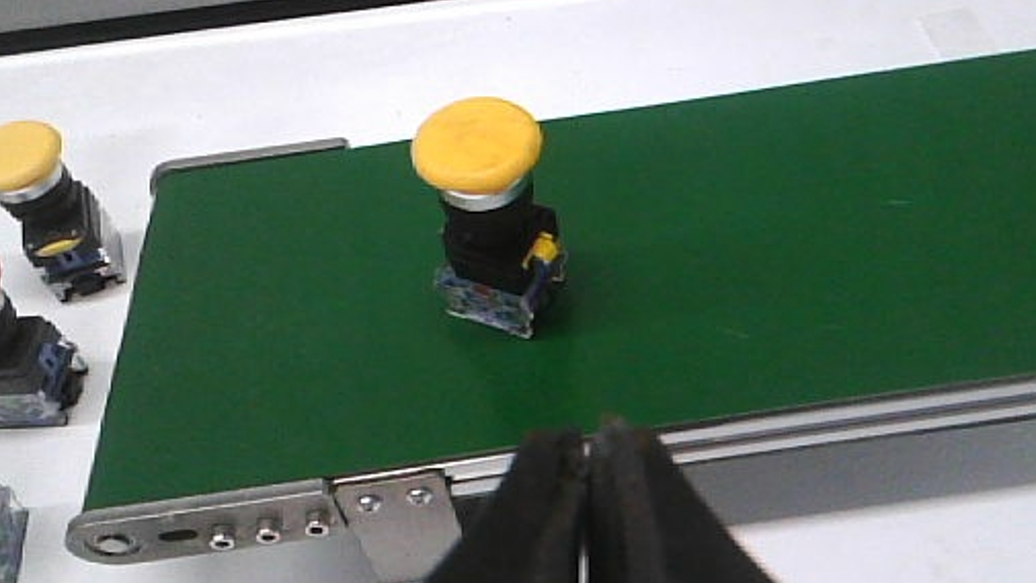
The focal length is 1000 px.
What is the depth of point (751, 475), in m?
0.371
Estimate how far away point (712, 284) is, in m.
0.342
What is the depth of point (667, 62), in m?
0.529
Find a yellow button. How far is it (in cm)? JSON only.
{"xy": [476, 144], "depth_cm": 28.6}
